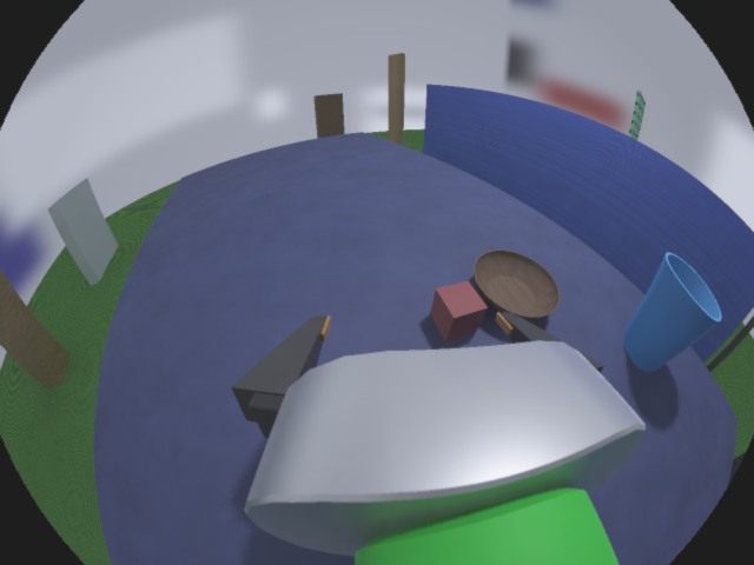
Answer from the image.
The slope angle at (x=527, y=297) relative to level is 1 deg.
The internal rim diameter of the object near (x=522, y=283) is 3.3 inches.
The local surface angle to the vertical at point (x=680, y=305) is 8 deg.
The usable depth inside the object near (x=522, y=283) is 0.7 inches.
